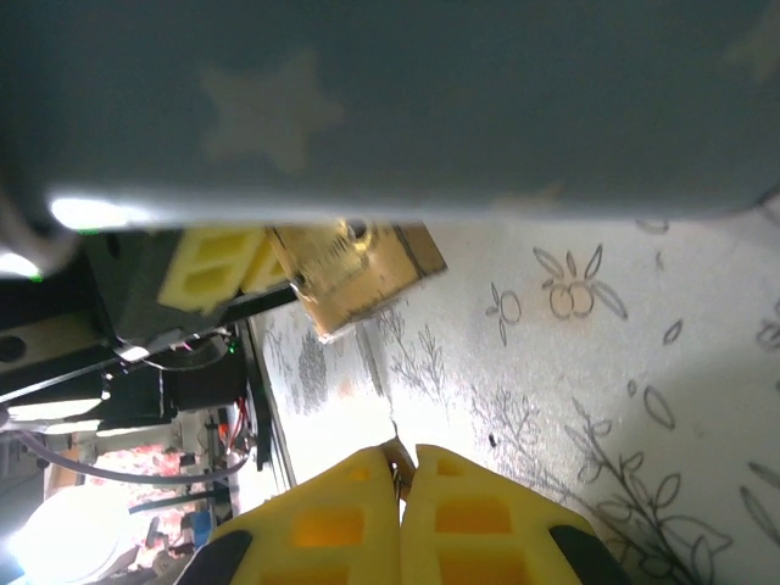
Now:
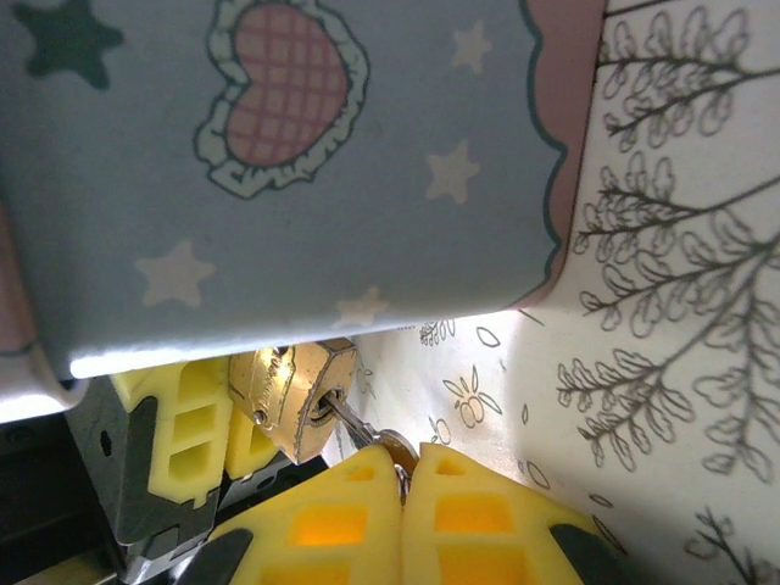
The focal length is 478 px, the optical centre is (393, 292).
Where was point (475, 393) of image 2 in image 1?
[589, 280]
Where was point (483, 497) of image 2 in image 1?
moved
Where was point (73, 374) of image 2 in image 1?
moved
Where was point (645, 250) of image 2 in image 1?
out of view
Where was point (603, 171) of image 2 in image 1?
out of view
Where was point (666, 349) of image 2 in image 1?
out of view
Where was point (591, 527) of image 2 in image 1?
on the gripper
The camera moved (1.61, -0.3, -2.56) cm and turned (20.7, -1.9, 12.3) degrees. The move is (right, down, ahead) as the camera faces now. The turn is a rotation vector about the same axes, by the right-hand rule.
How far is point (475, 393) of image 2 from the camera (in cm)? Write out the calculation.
Match in image 1: (589, 280)
Lens distortion: small
Without the rotation = (589, 280) rotated by (-20.7, 1.9, -12.3) degrees = (628, 411)
Disparity in x = 628 − 475 = 153 px
Pixels from centre = 628 − 393 = 235 px
Depth = (focal length × move right − pixels from centre × move ahead) ÷ disparity = (478 × 1.61 − 235 × (-2.56)) ÷ 153 = (769.58 − (-601.6)) ÷ 153 = 1371.18 ÷ 153 = 9.0 cm
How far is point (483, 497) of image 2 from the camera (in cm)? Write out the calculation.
Match in image 1: it moved, so can't triangulate
Estimated depth ≈ 7.1 cm
